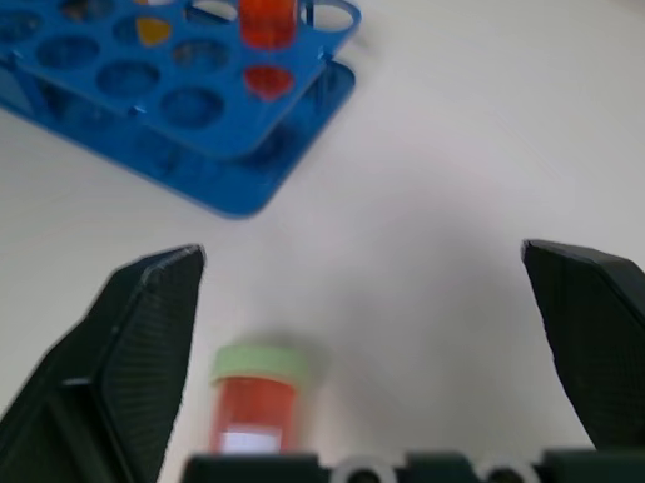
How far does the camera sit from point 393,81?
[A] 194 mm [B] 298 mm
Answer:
[B]
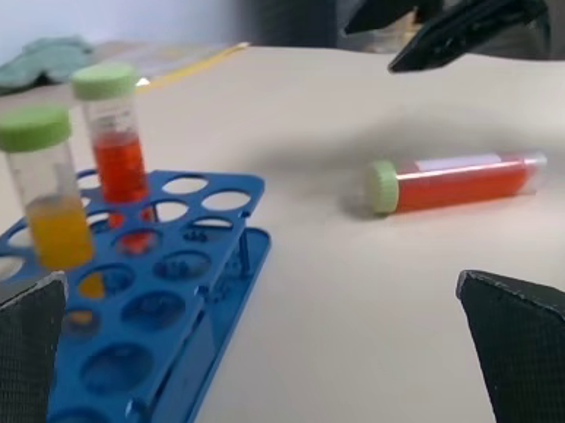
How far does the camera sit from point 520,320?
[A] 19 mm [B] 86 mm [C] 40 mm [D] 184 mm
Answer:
[B]
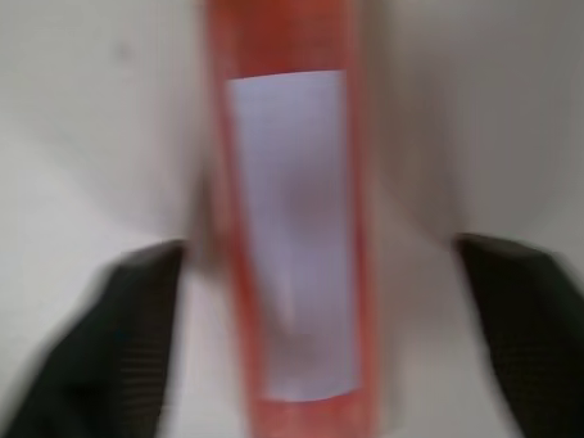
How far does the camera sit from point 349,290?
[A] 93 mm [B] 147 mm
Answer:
[A]
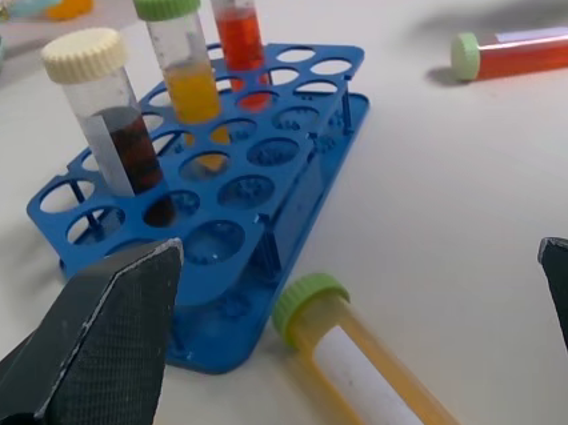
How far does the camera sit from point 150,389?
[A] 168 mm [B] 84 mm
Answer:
[B]
